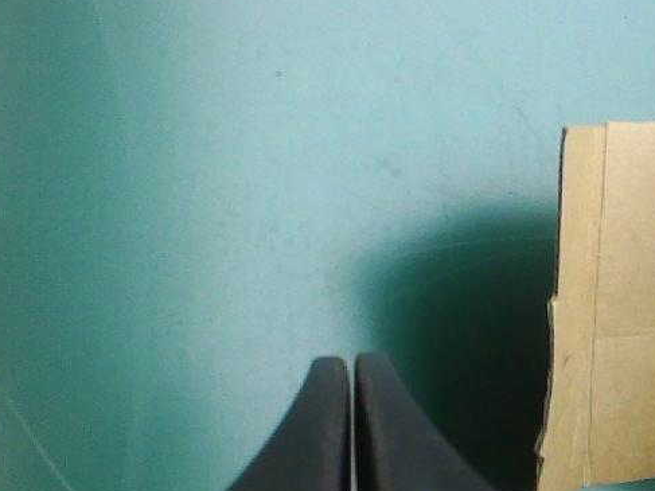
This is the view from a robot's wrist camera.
Depth to the spot at pixel (104, 311), please. In cm, please. Format: JSON
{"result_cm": 29.6}

How much depth separates the spot at pixel (275, 271) from the spot at pixel (587, 46), in cm? Format: JSON
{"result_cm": 8.2}

Depth to the spot at pixel (34, 6), please. In cm, please. Format: JSON
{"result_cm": 32.1}

